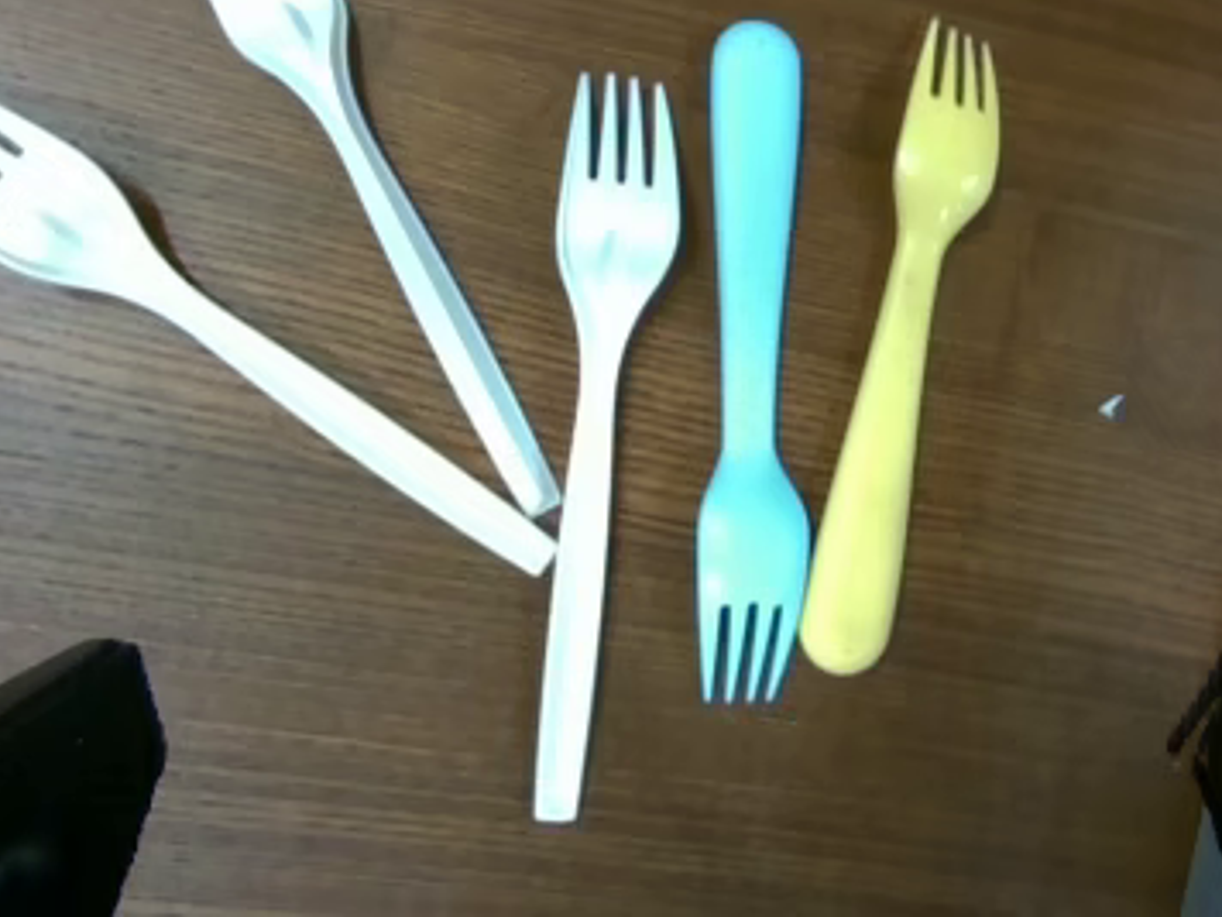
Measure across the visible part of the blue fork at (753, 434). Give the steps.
Actual span: about 15.7 cm
Edges: (753, 22), (753, 702)
Span in pixels = 702 - 22 = 680 px
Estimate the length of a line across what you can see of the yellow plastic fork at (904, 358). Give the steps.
Actual span: about 15.6 cm
Edges: (840, 670), (971, 42)
Span in pixels = sqrt((971 - 840)^2 + (670 - 42)^2) = 642 px
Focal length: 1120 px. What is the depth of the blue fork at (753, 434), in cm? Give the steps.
Distance from the camera = focal length * actual span / span in pixels = 1120 * 15.7 / 680 = 25.9 cm
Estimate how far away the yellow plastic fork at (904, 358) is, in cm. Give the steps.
Distance from the camera = focal length * actual span / span in pixels = 1120 * 15.6 / 642 = 27.2 cm
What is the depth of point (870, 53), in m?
0.28
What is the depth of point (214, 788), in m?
0.23
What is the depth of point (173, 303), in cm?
23.6
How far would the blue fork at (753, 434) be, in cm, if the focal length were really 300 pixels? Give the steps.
Distance from the camera = focal length * actual span / span in pixels = 300 * 15.7 / 680 = 6.9 cm
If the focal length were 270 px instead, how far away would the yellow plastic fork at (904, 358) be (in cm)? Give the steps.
Distance from the camera = focal length * actual span / span in pixels = 270 * 15.6 / 642 = 6.6 cm
